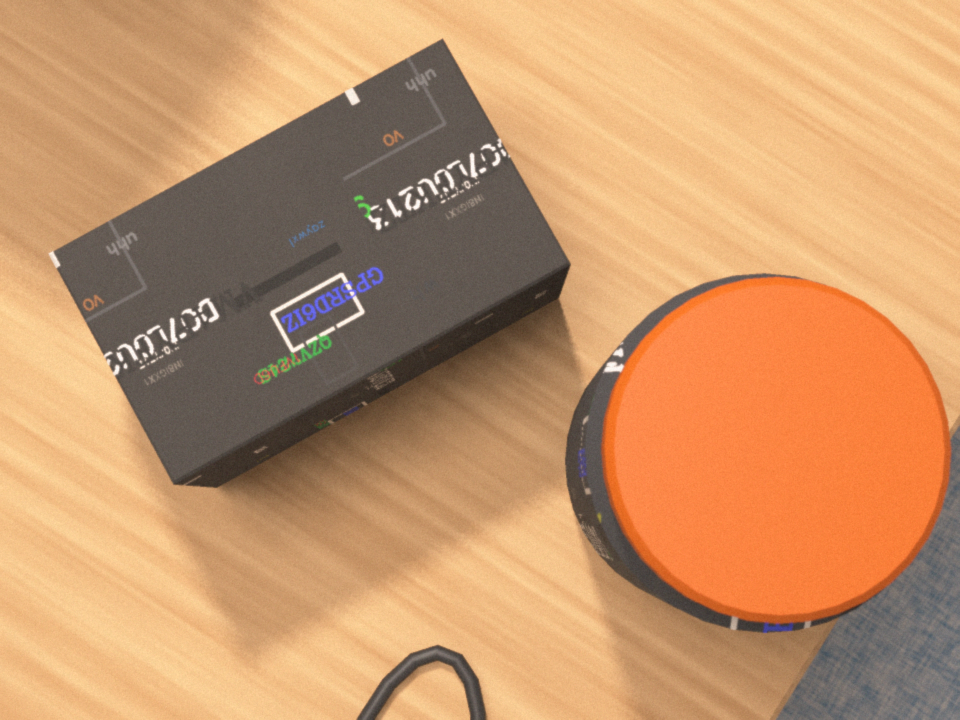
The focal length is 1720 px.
Operator: What's the z-distance of pixel (233,373) from the camera?
Robot: 17.1 in
Operator: Next, the distance between the jar located at (760,453) and pixel (233,373).
Robot: 5.4 in
Operator: In this picture, how far from the camera is the box located at (314,270)?
Robot: 17.2 in
Operator: How far is pixel (934,460) from where the picture was taken?
Robot: 14.9 in
Operator: What depth would a depth sensor at the camera report for the jar located at (760,453)?
Robot: 14.9 in
Operator: Please determine how far apart pixel (934,460) and pixel (251,511) are.
Robot: 8.3 in
